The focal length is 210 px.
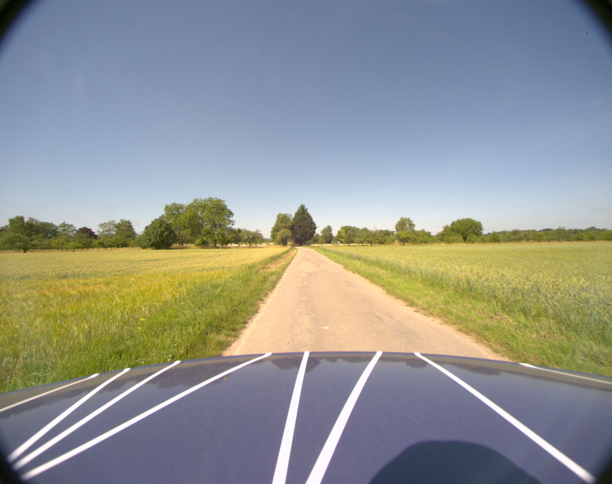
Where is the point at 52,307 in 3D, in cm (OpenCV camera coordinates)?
(-705, 175, 595)

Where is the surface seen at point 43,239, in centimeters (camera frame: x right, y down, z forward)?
(-7215, -137, 5868)

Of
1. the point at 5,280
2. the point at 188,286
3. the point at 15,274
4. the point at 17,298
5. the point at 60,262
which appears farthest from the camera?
the point at 60,262

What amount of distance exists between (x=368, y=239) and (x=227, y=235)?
136 feet

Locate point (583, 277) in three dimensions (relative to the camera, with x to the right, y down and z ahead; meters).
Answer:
(8.59, 1.03, 6.67)

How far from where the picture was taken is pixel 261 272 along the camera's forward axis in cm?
1148

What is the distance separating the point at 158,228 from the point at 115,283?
5164 cm

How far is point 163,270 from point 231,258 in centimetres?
793

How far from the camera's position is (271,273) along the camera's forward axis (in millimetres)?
10591

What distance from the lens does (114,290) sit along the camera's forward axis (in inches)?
295

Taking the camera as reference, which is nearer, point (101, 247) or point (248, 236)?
point (248, 236)

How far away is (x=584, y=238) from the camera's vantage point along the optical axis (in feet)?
238

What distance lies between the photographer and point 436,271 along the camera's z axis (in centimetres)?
904

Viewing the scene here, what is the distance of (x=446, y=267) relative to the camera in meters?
8.78

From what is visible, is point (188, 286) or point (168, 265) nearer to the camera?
point (188, 286)

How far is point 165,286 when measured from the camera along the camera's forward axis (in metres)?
7.80

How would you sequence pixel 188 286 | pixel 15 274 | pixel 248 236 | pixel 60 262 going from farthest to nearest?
pixel 248 236 > pixel 60 262 > pixel 15 274 > pixel 188 286

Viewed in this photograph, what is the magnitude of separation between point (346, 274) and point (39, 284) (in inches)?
566

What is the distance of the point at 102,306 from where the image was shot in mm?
5692

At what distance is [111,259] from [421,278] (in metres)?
30.4

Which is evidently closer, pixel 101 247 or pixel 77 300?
pixel 77 300

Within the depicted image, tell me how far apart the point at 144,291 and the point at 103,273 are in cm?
898

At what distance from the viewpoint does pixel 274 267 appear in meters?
13.9
